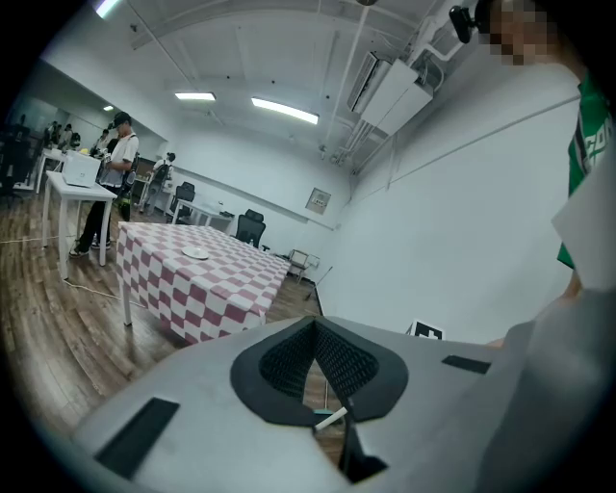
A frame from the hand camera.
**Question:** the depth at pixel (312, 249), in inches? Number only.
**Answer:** 136.3

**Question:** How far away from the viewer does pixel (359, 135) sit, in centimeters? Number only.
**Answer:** 212.1

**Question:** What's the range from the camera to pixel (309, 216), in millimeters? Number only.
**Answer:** 3378

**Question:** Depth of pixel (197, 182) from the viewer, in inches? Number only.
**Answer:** 119.6

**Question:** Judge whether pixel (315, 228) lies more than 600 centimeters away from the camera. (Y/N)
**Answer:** N

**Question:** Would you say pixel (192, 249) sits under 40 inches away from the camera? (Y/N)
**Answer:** Y

